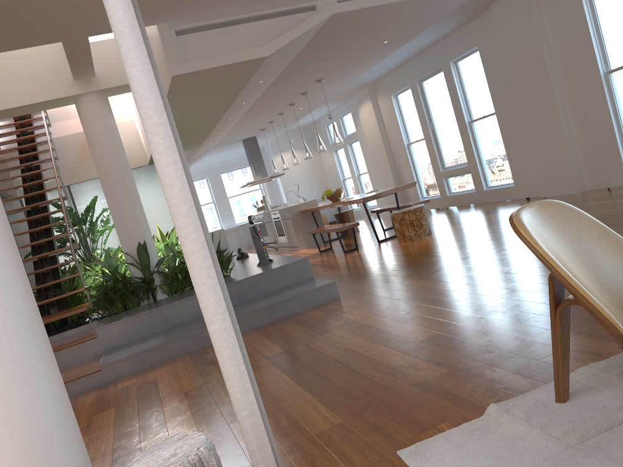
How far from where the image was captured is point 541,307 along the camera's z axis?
3112 mm

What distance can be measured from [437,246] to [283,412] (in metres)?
3.85

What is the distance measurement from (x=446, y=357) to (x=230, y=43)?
3516 millimetres

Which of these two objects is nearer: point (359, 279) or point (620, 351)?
point (620, 351)

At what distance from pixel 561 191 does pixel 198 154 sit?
22.2 feet

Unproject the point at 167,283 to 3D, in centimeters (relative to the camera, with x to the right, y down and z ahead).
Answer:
(-146, 51, 562)

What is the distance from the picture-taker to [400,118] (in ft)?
35.5

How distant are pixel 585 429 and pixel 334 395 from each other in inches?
49.2

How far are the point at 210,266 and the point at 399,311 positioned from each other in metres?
2.31

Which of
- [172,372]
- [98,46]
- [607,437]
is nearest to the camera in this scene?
[607,437]

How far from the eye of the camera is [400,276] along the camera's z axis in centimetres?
514

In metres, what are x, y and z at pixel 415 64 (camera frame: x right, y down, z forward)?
(1.82, -2.97, 9.70)

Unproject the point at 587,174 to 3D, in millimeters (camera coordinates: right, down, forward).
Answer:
(3480, -743, 6963)

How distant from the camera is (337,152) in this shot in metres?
14.2

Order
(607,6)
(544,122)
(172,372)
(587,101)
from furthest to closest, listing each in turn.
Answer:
1. (544,122)
2. (587,101)
3. (607,6)
4. (172,372)

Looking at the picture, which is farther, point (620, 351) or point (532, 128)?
point (532, 128)

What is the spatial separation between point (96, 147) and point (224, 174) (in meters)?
9.38

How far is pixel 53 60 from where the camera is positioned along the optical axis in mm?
5432

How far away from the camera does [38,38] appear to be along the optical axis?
4.24 metres

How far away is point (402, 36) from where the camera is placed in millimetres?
6932

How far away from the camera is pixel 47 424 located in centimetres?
160

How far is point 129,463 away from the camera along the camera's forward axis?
2639 millimetres
